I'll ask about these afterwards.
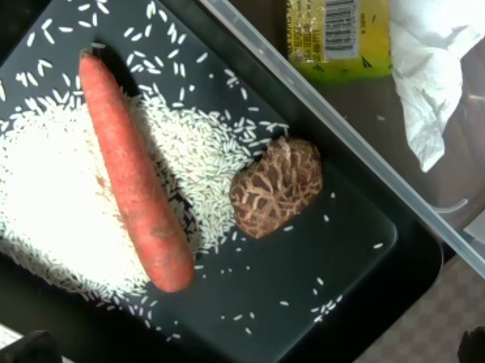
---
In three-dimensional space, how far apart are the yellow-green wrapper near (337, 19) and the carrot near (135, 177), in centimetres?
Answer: ~12.9cm.
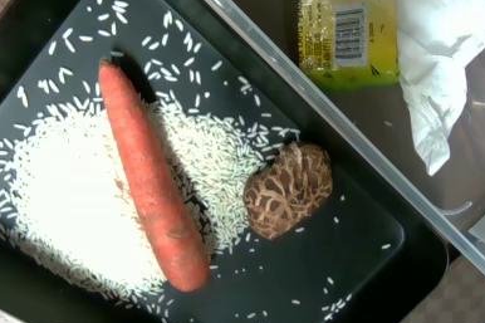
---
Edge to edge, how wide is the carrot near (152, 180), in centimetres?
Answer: ~2.3cm.
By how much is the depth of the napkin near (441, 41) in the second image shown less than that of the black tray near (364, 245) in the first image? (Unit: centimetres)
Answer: 6.5cm.
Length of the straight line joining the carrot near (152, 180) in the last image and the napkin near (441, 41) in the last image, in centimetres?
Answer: ~17.7cm.
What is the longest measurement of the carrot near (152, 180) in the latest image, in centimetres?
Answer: ~13.2cm.
